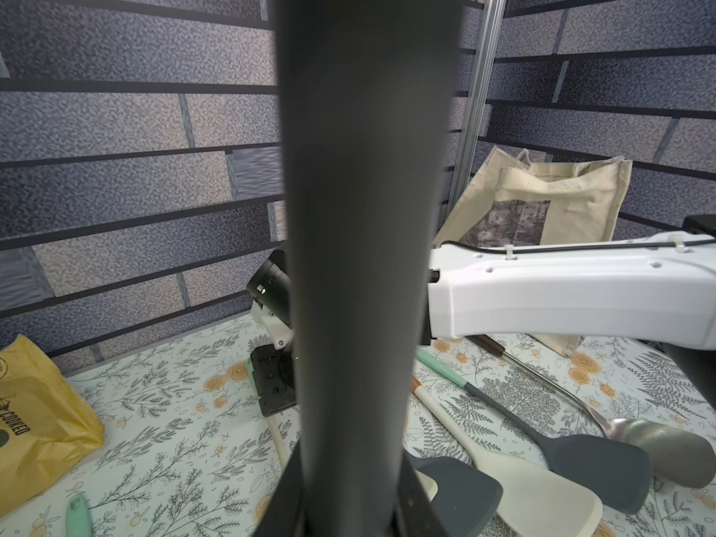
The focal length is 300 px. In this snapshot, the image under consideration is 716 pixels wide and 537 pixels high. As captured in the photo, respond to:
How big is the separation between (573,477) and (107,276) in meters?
0.695

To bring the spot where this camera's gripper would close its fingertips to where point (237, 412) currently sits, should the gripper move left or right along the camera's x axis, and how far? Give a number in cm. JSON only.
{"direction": "left", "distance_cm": 16.6}

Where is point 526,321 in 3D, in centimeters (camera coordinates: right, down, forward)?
(11.5, 3.4, 21.2)

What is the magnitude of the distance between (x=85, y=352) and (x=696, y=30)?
3.572 feet

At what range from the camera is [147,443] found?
1.226ft

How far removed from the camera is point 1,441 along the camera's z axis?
299 millimetres

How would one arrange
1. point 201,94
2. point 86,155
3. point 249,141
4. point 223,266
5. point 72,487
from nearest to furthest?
point 72,487, point 86,155, point 201,94, point 249,141, point 223,266

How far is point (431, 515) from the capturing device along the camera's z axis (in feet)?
0.210

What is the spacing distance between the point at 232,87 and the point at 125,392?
1.533 ft

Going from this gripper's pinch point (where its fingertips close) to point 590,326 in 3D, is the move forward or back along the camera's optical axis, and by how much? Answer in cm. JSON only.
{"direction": "forward", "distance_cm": 10.7}

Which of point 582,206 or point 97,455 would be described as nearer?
point 97,455

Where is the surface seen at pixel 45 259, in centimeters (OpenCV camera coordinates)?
(-44.6, -1.2, 40.7)

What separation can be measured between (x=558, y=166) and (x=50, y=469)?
912mm

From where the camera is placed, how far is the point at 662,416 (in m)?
0.461

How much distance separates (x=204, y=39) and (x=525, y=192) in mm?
530

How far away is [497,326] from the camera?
0.715 feet

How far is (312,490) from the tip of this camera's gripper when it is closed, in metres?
0.037

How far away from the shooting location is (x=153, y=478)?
341mm

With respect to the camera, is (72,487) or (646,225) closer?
(72,487)

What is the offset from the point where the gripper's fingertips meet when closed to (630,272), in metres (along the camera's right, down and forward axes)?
(0.166, -0.048, 0.092)

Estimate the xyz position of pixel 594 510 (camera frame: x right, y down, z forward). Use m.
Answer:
(0.237, 0.228, 0.316)

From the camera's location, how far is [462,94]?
0.780 meters

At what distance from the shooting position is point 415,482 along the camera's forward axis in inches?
2.82

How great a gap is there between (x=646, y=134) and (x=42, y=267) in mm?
1008

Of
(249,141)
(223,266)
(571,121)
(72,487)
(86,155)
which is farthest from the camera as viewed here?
(571,121)

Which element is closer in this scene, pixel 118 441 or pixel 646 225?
pixel 118 441

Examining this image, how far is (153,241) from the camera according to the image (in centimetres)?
48.3
